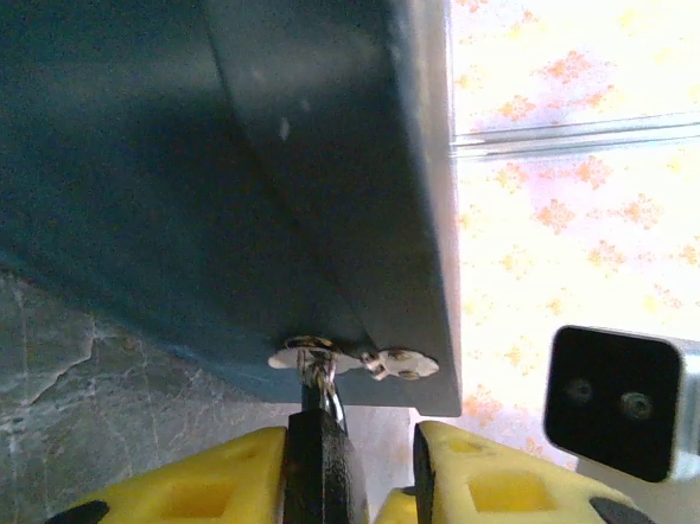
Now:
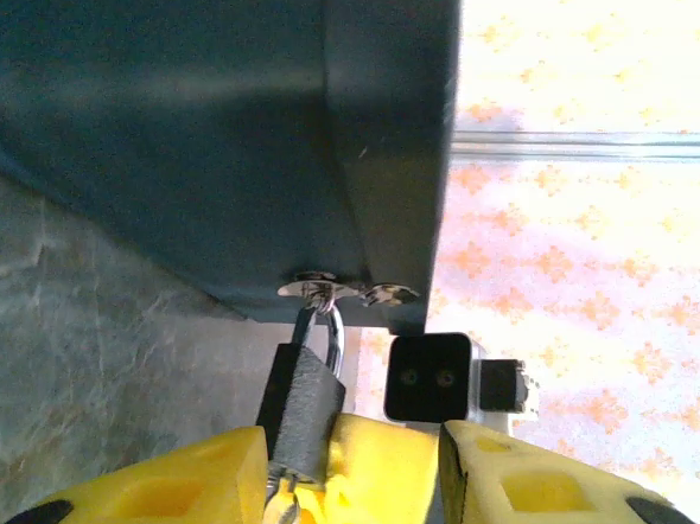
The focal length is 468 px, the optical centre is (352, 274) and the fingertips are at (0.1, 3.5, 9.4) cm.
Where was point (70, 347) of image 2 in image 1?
[126, 427]
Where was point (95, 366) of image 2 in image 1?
[150, 439]
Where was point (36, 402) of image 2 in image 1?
[99, 483]
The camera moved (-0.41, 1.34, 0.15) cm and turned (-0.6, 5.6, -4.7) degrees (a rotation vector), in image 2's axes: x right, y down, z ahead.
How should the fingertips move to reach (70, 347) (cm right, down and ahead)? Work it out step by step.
Match in image 1: (126, 427)
Lens distortion: small
Corrected for the turn = (126, 427) rotated by (0.6, -5.6, 4.7) degrees = (55, 408)
Parallax in y = 408 - 347 = 61 px
Pixels from centre = 408 - 274 = 134 px
Depth = (focal length * move down - pixels from centre * move ahead) / parallax = (468 * 1.34 - 134 * 0.15) / 61 = (627.12 - 20.1) / 61 = 607.02 / 61 = 10.0 cm
Right of the camera = (x - centre x) * depth / focal length = (70 - 352) * 10.0 / 468 = -6.0 cm
Down from the camera = (y - centre y) * depth / focal length = (347 - 274) * 10.0 / 468 = 1.6 cm
Offset = (right, down, depth) - fingertips = (-6.0, 1.6, 10.0) - (0.1, 3.5, 9.4) = (-6.1, -1.9, 0.6) cm
Would the fingertips close on that exact spot? no
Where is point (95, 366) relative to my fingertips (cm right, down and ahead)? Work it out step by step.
Match in image 1: (150, 439)
Lens distortion: small
Corrected for the turn = (150, 439) rotated by (0.6, -5.6, 4.7) degrees = (80, 422)
Parallax in y = 422 - 366 = 56 px
Pixels from centre = 422 - 274 = 148 px
Depth = (focal length * move down - pixels from centre * move ahead) / parallax = (468 * 1.34 - 148 * 0.15) / 56 = (627.12 - 22.2) / 56 = 604.92 / 56 = 10.8 cm
Right of the camera = (x - centre x) * depth / focal length = (95 - 352) * 10.8 / 468 = -5.9 cm
Down from the camera = (y - centre y) * depth / focal length = (366 - 274) * 10.8 / 468 = 2.1 cm
Offset = (right, down, depth) - fingertips = (-5.9, 2.1, 10.8) - (0.1, 3.5, 9.4) = (-6.0, -1.4, 1.4) cm
Would the fingertips close on that exact spot? no
